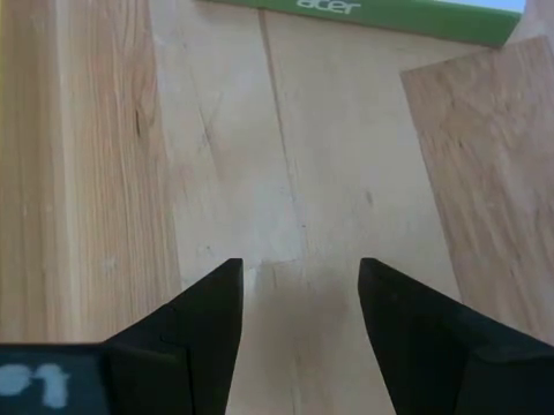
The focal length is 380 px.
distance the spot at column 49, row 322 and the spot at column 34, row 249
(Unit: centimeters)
Approximately 2.9 centimeters.
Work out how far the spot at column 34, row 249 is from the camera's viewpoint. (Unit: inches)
The camera is 5.6 inches from the spot at column 34, row 249.
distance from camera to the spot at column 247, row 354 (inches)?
Close to 4.8 inches.
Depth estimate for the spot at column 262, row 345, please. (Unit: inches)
It's about 4.7 inches away.
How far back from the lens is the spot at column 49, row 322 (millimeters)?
I'd say 136 millimeters.
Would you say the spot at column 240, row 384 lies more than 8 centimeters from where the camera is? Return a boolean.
True
